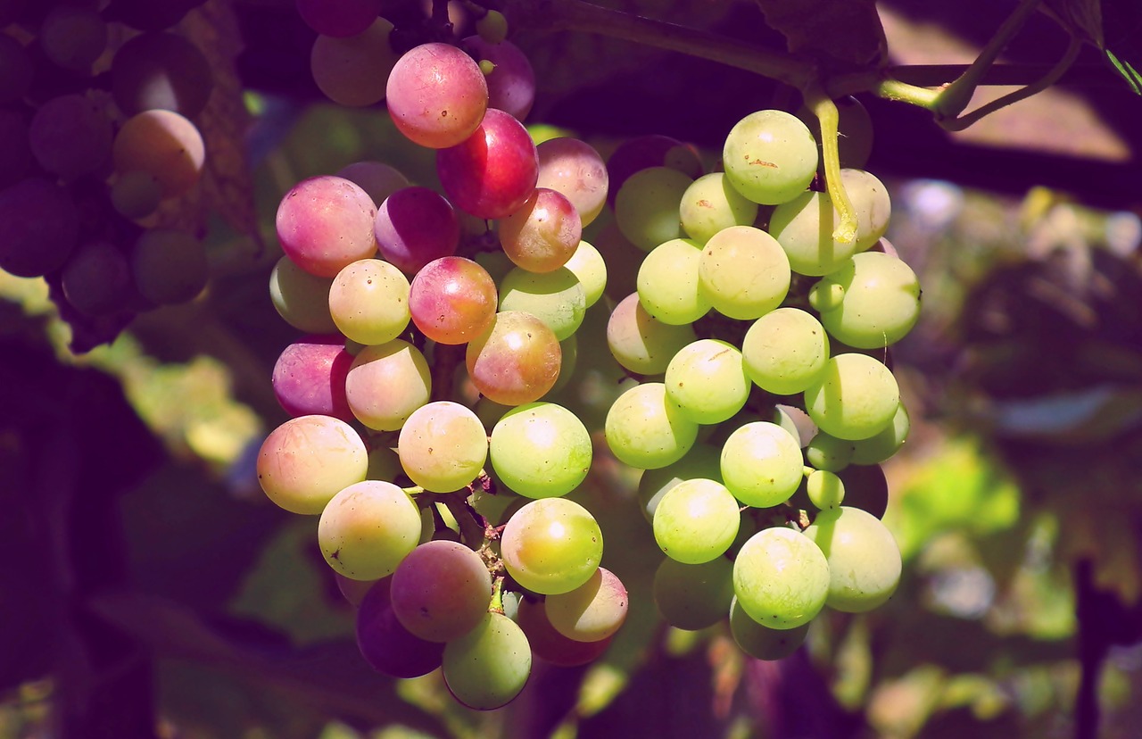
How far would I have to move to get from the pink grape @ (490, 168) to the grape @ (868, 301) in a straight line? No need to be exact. 7 cm
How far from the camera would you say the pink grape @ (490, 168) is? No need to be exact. 22 cm
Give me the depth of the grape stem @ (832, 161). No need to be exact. 22 cm
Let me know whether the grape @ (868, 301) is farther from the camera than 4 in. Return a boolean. true
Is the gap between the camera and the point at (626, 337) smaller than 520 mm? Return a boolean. true
